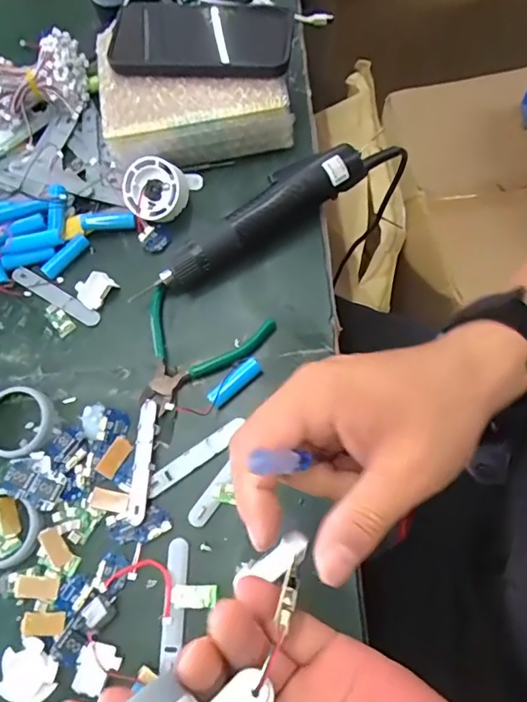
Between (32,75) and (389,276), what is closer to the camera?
(32,75)

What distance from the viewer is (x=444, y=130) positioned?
907 millimetres

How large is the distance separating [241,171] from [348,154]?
0.360ft

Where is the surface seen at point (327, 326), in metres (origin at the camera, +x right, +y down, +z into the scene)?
(0.054, -0.021, 0.436)

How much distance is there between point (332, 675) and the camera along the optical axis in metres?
0.224

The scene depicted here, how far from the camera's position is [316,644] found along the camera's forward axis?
0.233m

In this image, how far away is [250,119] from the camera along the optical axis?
1.494 feet

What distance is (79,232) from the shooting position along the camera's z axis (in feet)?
1.549

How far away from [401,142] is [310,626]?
0.891 m

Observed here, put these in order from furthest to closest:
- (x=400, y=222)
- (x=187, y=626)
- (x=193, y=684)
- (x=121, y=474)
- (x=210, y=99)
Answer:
(x=400, y=222) > (x=210, y=99) > (x=121, y=474) > (x=187, y=626) > (x=193, y=684)

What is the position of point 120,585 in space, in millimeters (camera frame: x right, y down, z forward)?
(-106, 173, 379)

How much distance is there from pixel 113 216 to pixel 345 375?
12.69 inches

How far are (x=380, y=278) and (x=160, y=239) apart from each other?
43.8cm

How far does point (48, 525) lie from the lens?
0.396 metres

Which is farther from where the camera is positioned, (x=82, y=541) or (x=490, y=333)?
(x=82, y=541)

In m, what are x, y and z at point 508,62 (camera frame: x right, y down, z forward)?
(0.609, -0.718, 1.278)

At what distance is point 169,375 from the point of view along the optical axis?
42.4 cm

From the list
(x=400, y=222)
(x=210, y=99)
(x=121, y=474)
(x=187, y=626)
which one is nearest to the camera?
(x=187, y=626)

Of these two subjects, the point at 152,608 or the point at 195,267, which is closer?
the point at 152,608

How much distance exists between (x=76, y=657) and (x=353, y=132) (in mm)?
802

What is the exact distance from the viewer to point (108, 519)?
39.5 cm

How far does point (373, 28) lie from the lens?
114.1cm

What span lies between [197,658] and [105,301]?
328 mm
